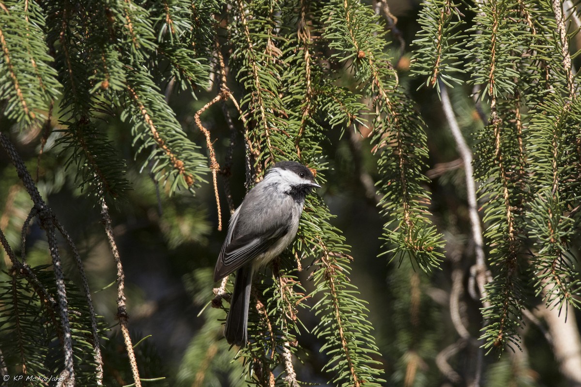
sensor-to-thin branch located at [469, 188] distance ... 46cm
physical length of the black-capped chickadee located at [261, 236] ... 13cm
